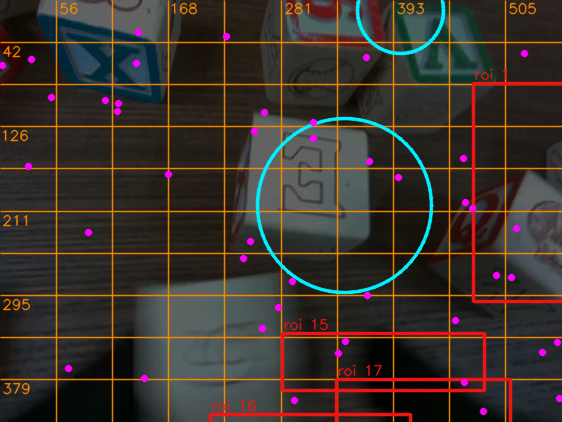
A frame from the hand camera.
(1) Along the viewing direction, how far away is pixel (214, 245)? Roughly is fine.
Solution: 11 cm.
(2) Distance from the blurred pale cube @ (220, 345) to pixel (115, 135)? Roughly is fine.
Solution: 8 cm.
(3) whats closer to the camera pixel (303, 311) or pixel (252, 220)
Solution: Pixel (252, 220).
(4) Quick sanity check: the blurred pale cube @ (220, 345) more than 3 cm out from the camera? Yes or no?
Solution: Yes.
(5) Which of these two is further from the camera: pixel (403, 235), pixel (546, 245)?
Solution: Pixel (403, 235).
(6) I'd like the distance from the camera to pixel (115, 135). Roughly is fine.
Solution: 12 cm.
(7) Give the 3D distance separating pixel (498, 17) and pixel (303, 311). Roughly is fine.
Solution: 16 cm.
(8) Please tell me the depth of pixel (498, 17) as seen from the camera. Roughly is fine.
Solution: 18 cm.
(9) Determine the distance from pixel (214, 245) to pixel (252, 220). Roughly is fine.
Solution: 3 cm.
